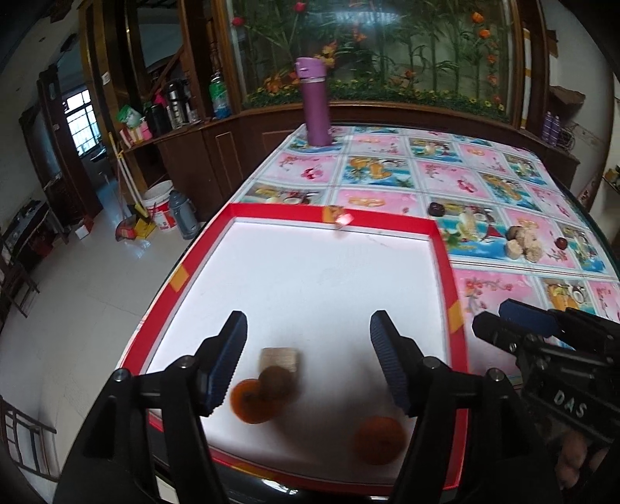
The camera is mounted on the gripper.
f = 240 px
Question: what is distance of the spot at pixel x=292, y=207 to the camera
a) 192 cm
b) 28 cm
c) 53 cm
d) 101 cm
Answer: b)

Question: what is distance of the spot at pixel x=488, y=330 to the camera
a) 7 cm
b) 11 cm
Answer: b)

Question: what is distance of the spot at pixel x=145, y=82 to the camera
a) 125 cm
b) 238 cm
Answer: a)

Question: what is distance of the spot at pixel x=330, y=184 to the camera
a) 172 cm
b) 81 cm
c) 38 cm
d) 366 cm
Answer: c)

Question: what is distance of the spot at pixel x=316, y=54 to the camera
a) 57 cm
b) 96 cm
Answer: b)

Question: what is distance of the spot at pixel x=138, y=167 to the camera
a) 150 cm
b) 71 cm
Answer: a)

